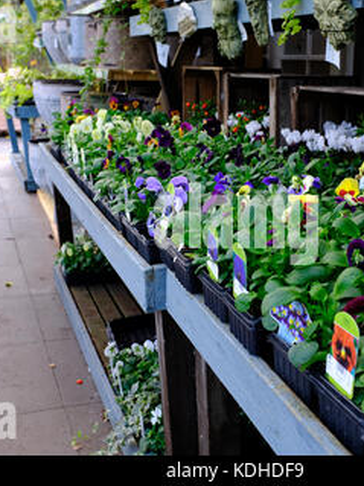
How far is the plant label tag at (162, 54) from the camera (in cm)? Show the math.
Edges: (165, 43), (162, 66)
True size ~ 12.0 cm
Size in pixels = sqrt((165 - 162)**2 + (66 - 43)**2) = 23 px
Focal length ~ 640 px
Depth = focal length * true size / size in pixels = 640 * 12.0 / 23 = 333.9 cm
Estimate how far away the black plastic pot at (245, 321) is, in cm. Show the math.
Edges: (226, 292), (267, 357)
True size ~ 15.5 cm
Size in pixels = sqrt((267 - 226)**2 + (357 - 292)**2) = 77 px
Depth = focal length * true size / size in pixels = 640 * 15.5 / 77 = 128.8 cm
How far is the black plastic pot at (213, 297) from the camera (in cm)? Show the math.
Edges: (202, 271), (226, 322)
True size ~ 12.9 cm
Size in pixels = sqrt((226 - 202)**2 + (322 - 271)**2) = 56 px
Depth = focal length * true size / size in pixels = 640 * 12.9 / 56 = 147.4 cm
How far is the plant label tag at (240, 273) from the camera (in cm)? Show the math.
Edges: (237, 242), (237, 296)
True size ~ 11.1 cm
Size in pixels = 296 - 242 = 54 px
Depth = focal length * true size / size in pixels = 640 * 11.1 / 54 = 131.6 cm
